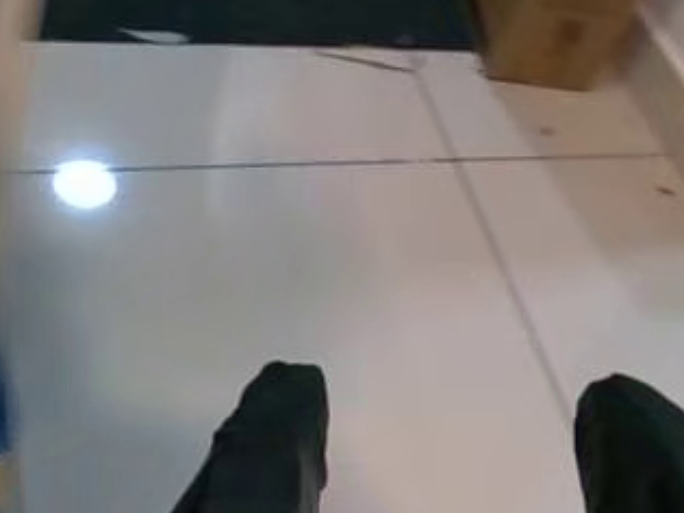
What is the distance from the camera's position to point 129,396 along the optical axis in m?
0.85

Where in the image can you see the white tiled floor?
(322, 251)

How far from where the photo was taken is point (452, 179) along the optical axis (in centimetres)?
115.1

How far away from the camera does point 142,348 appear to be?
2.899ft

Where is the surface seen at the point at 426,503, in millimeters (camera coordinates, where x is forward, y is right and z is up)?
(862, 83, -242)

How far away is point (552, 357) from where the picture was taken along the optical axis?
1.01m

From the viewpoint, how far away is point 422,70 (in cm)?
127.0

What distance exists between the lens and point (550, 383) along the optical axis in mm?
980

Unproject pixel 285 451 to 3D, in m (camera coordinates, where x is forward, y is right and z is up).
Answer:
(0.079, -0.005, -0.017)

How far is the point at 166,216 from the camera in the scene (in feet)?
3.25

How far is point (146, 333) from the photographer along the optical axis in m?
0.89
